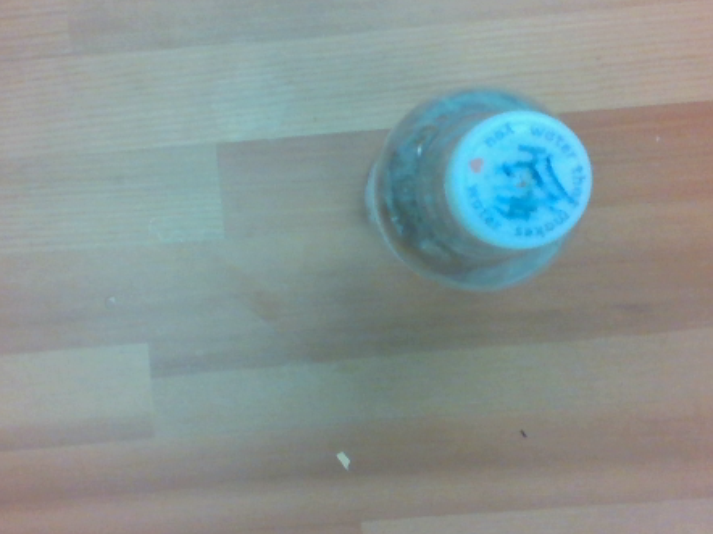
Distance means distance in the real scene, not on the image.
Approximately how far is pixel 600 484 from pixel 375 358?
11.3 cm

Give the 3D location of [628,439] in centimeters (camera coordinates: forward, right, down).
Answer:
(44.6, 11.9, 7.6)

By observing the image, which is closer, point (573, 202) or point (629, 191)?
point (573, 202)

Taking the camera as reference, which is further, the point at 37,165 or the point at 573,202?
the point at 37,165

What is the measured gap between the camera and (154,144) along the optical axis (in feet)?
1.422

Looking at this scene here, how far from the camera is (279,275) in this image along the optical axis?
1.436 ft

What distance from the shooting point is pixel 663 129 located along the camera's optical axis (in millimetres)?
441

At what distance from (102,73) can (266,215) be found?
0.098 m

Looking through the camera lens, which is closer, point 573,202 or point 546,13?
point 573,202

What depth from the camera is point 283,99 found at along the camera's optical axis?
17.11 inches

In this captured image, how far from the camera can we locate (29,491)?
1.432 ft

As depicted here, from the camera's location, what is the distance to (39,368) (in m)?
0.436

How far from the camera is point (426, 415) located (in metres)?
0.442

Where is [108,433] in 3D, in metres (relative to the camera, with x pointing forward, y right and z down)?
(0.437, -0.111, 0.074)

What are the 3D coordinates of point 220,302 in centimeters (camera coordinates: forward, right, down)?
(43.7, -6.1, 1.6)

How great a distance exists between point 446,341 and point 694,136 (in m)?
0.142

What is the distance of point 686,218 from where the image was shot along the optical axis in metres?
0.442

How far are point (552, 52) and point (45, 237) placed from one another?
241 mm

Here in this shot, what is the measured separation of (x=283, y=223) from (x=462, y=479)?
0.139 m

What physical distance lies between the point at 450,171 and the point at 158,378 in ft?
0.785

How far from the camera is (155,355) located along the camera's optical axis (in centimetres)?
43.7
